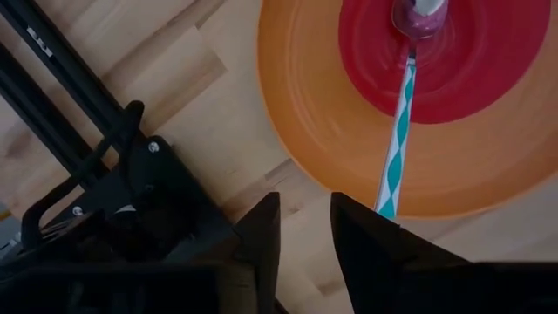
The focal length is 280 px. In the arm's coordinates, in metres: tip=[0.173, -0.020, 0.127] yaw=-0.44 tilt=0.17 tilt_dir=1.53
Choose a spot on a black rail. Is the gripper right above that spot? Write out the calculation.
Black rail: pixel (80, 85)
Where the gripper would land: (304, 155)
Error right in the image ≈ -0.196 m
Error up in the image ≈ 0.058 m
Image right, in the arm's axes = (cos(yaw), sin(yaw)) = (cos(-0.44), sin(-0.44)) = (0.905, -0.426)
Image up, in the arm's axes = (-sin(yaw), cos(yaw)) = (0.426, 0.905)
Move = error right · image right + error up · image up = -0.196 · (0.905, -0.426) + 0.058 · (0.426, 0.905) = (-0.153, 0.136) m
New position = tip + move = (0.173, -0.020) + (-0.153, 0.136) = (0.020, 0.116) m
Length of the move = √((-0.153)² + 0.136²) = 0.205 m
Lined up (within 0.02 m)? 0.205 ≥ 0.02, so no
